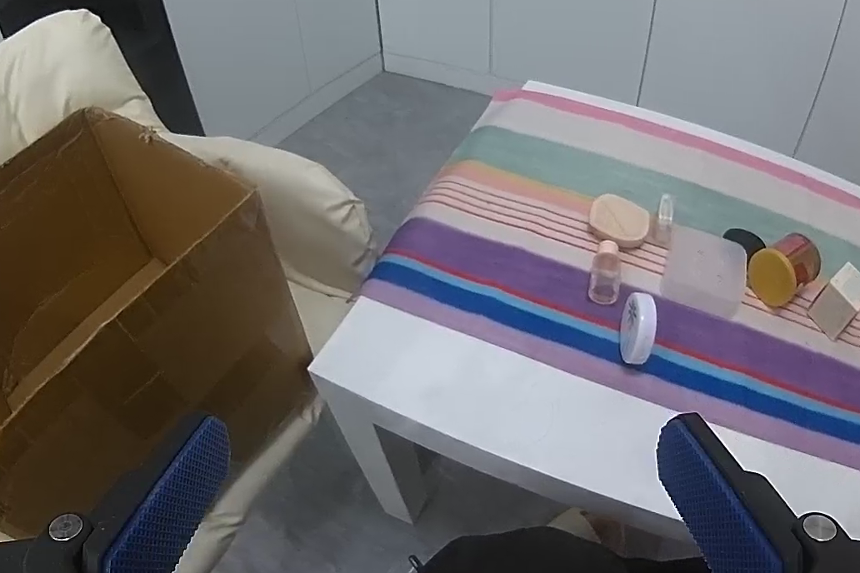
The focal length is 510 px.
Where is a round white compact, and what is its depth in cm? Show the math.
Pixel: (637, 318)
Edge pixels: (638, 291), (638, 365)
Span in pixels = 365 - 291 = 74 px
True span ≈ 5.7 cm
Depth = focal length · true span / span in pixels = 510 · 5.7 / 74 = 39.3 cm
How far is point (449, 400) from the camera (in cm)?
38.7
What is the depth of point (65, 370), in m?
0.206
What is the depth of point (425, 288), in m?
0.461
